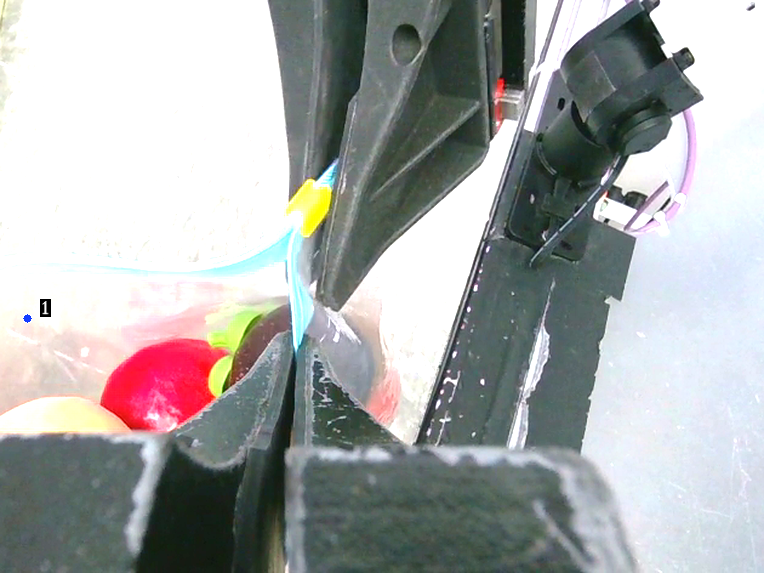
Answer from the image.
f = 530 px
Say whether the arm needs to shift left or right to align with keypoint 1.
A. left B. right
A. left
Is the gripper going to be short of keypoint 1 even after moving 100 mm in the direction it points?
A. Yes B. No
A. Yes
